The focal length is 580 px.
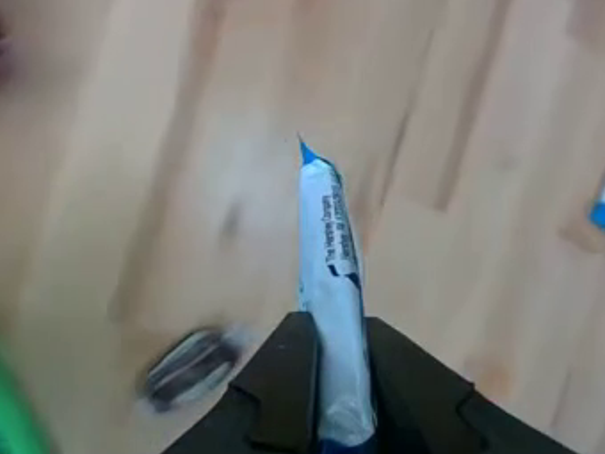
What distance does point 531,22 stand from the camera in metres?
0.366

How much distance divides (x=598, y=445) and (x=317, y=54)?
0.338 metres

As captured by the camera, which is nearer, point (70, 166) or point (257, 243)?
point (70, 166)

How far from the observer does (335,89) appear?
0.328m

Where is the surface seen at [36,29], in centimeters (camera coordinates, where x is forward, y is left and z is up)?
(27.6, 12.9, 9.6)

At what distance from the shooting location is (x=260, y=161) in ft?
1.042

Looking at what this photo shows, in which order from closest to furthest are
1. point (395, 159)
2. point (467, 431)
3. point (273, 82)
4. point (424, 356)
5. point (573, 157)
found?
point (467, 431) → point (424, 356) → point (273, 82) → point (395, 159) → point (573, 157)

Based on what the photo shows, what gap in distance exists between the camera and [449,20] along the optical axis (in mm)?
348

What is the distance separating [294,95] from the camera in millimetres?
321

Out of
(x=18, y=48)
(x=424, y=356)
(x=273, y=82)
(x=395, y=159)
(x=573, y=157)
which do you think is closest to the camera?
(x=424, y=356)

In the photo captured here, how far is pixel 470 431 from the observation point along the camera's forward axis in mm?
64

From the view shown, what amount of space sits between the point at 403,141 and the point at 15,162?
0.212 m

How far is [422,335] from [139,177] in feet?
0.640

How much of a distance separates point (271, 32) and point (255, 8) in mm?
15

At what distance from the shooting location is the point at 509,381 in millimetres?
385

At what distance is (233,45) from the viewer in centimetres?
30.8

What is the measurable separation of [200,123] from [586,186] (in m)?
0.260

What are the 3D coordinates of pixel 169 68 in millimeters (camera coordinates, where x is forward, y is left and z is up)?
(298, 69, 82)

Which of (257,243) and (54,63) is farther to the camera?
(257,243)

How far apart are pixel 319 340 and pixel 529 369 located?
13.49 inches

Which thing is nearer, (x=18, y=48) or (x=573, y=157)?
(x=18, y=48)

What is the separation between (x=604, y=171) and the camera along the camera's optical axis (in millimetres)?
395

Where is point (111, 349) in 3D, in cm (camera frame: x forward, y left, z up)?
(30.0, 10.1, -6.5)
